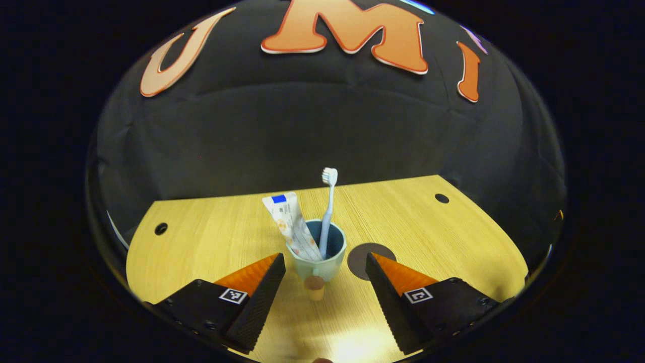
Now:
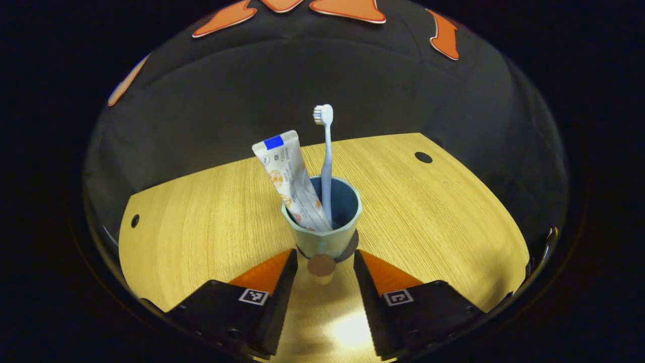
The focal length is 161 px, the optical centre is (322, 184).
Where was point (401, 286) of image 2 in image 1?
on the gripper
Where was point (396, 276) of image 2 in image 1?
on the gripper
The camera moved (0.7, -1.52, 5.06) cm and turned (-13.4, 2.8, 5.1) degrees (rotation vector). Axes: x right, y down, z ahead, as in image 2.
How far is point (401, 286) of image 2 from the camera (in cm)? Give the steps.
Match in image 1: it moves with the camera, so can't triangulate
Depth by eye: about 7.3 cm
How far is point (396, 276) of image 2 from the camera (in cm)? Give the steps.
Match in image 1: it moves with the camera, so can't triangulate
Depth by eye: about 8.8 cm
